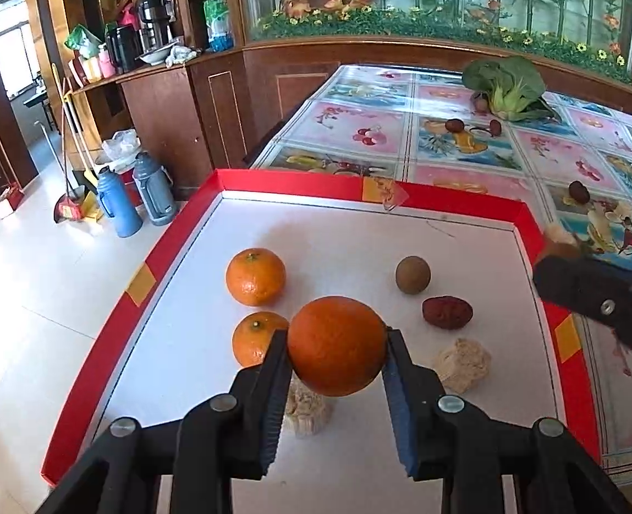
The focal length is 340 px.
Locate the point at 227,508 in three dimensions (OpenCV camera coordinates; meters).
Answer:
(-0.018, 0.047, 0.050)

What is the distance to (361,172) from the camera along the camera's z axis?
1.078 ft

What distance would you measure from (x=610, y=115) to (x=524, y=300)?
597 mm

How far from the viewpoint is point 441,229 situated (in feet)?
0.822

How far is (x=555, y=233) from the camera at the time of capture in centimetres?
21.5

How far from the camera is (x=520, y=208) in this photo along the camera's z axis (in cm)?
23.6

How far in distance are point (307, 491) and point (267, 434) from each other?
0.084 m

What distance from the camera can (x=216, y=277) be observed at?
0.738ft

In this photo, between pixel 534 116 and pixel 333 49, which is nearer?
pixel 534 116

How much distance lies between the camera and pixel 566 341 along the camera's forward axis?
15.2 centimetres

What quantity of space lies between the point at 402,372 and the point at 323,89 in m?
0.520

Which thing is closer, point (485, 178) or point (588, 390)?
point (588, 390)

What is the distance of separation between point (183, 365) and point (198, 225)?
0.389 ft

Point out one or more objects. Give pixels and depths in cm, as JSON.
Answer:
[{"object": "big orange", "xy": [337, 345], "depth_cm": 9.8}, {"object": "red date", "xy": [447, 312], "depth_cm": 18.0}, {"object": "green leafy vegetable", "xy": [506, 87], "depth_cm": 39.1}, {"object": "red-edged white tray", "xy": [449, 201], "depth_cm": 25.1}, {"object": "big table", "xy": [476, 152], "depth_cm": 35.3}, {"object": "brown fruit", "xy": [413, 274], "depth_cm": 19.7}]

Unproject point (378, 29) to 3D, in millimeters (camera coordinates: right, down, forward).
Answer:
(236, -910, 1116)

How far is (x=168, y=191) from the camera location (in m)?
1.531

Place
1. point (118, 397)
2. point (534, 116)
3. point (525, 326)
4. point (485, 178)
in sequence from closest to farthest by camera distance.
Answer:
point (118, 397) → point (525, 326) → point (485, 178) → point (534, 116)

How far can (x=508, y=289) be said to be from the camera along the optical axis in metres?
0.205
